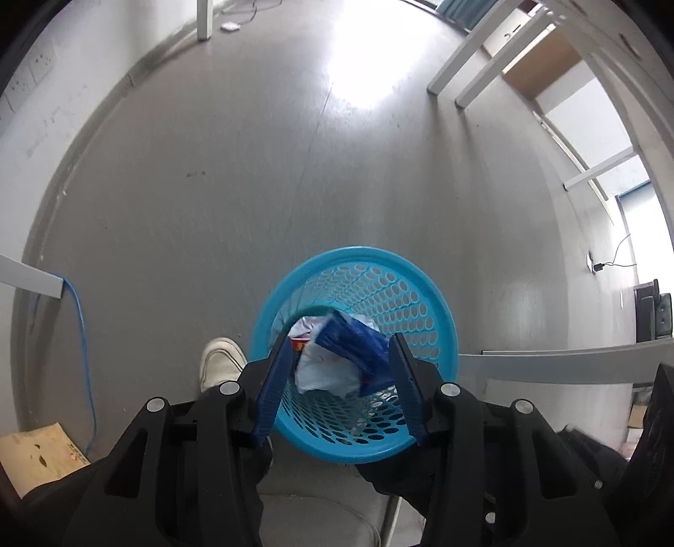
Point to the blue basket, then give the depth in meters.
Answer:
(438, 320), 0.328 meters

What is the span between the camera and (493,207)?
0.76m

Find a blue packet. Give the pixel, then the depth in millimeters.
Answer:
[358, 341], 368 millimeters

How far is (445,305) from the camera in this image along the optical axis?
0.32 meters

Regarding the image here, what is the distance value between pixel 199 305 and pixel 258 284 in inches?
5.02

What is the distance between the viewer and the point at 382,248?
594 mm

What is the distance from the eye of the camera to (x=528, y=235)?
31.90 inches

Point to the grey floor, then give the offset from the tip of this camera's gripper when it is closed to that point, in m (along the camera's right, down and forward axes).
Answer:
(253,177), offset (-0.199, -0.266, 0.406)

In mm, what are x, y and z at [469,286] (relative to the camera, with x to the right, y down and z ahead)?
(355, 23, 653)

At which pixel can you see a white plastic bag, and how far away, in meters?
[324, 370], 0.386 meters

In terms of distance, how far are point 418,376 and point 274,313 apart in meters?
0.20

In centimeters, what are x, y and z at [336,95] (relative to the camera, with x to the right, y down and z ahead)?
(-1.3, -57.4, 66.5)

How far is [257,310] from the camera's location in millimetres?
484

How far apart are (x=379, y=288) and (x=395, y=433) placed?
0.21 metres

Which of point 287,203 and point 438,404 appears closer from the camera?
point 438,404

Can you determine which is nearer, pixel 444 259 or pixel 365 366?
pixel 365 366

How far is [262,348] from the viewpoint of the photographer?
0.830 feet

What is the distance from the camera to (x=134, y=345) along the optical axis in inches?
15.25

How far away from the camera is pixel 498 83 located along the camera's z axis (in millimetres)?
1200

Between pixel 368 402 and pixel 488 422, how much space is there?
36.5 centimetres

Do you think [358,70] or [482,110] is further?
[482,110]
